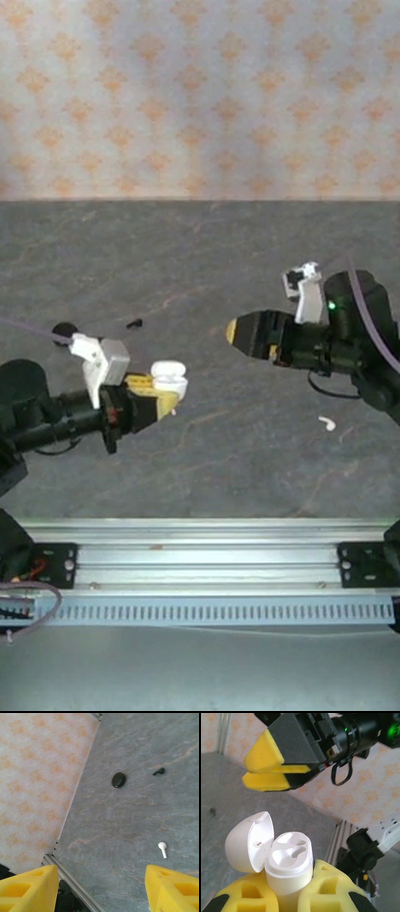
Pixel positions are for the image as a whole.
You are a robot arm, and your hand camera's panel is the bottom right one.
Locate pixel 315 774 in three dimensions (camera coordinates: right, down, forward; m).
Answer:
(0.018, -0.046, 0.202)

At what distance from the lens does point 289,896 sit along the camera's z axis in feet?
0.217

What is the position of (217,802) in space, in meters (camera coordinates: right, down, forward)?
(-0.272, -0.032, 0.516)

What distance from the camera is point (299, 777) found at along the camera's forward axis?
23.2cm

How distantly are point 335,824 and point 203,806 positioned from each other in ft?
1.696

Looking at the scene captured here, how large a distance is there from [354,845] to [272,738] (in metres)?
0.377

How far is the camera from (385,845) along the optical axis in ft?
1.345

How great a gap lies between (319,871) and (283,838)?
1.00 inches

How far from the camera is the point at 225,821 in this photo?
0.467m

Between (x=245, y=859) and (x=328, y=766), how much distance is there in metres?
0.166

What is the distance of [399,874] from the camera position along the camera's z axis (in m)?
0.625

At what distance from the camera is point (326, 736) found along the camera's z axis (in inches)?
6.58

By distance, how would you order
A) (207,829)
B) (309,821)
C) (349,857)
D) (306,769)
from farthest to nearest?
(309,821) > (349,857) > (207,829) > (306,769)

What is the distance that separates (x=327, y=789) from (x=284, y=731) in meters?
0.626

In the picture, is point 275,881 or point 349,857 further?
point 349,857

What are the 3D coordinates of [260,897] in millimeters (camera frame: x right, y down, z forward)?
(-16, 35, 65)

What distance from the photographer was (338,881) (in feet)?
0.234

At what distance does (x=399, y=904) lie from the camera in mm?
508

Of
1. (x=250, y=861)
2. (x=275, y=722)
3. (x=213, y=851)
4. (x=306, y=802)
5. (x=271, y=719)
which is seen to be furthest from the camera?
(x=306, y=802)

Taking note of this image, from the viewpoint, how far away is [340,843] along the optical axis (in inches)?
24.75

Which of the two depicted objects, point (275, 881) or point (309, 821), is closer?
point (275, 881)

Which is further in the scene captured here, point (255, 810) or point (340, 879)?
point (255, 810)

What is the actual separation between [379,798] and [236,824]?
0.577 meters
